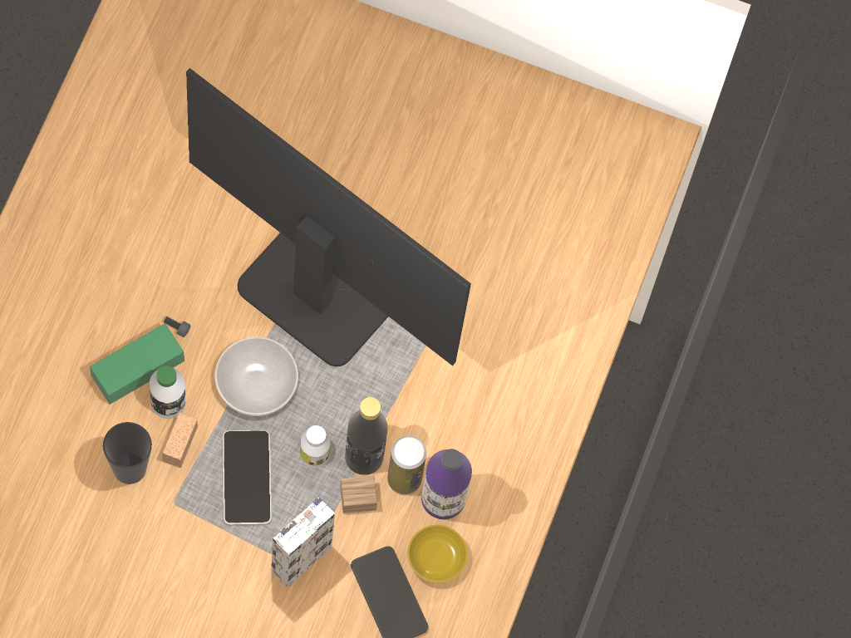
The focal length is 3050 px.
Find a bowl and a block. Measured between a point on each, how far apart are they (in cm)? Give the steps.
Bowl: pixel (256, 376), depth ≈ 474.8 cm
Block: pixel (136, 363), depth ≈ 470.3 cm
Gap in the image plane ≈ 18.3 cm
Depth gap = 474.8 − 470.3 = 4.5 cm
Straight-line distance = √(gap in the image plane² + depth gap²) = √(18.3² + 4.5²) = 18.8 cm
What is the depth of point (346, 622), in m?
4.619
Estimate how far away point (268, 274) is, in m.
4.804
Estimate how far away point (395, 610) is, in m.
4.622
